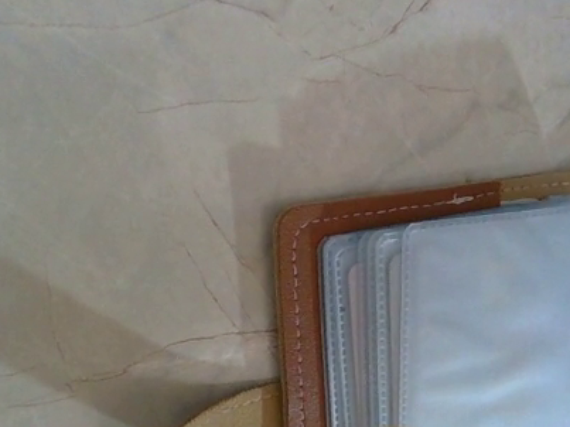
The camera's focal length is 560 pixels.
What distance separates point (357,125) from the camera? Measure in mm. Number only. 124
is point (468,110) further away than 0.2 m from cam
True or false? False.
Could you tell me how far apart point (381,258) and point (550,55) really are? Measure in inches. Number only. 2.6
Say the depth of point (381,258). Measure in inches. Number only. 4.7
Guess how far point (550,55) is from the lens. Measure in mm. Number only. 138
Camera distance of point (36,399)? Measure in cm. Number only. 11.0
